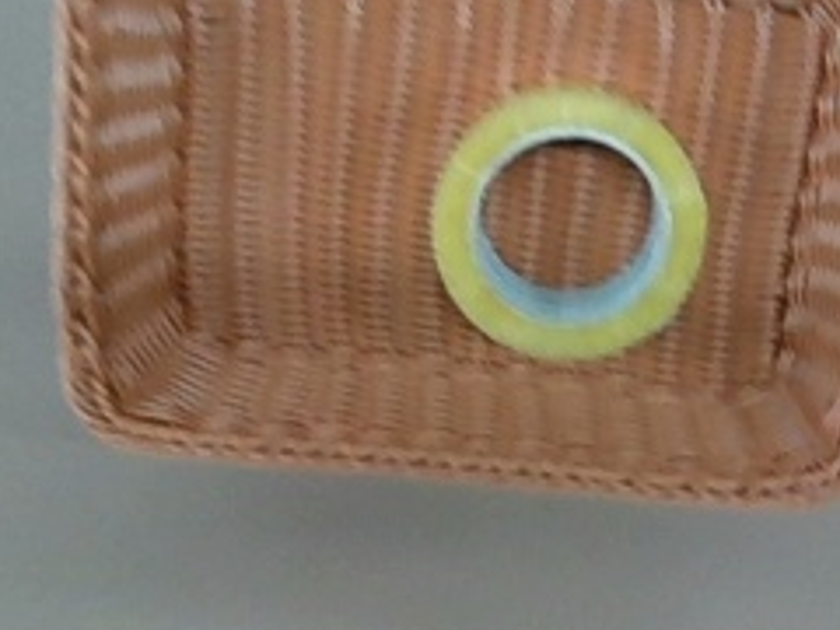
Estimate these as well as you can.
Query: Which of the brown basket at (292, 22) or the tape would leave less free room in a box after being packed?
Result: the brown basket
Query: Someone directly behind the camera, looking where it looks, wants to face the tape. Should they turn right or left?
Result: right
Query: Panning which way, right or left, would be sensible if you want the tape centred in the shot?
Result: right
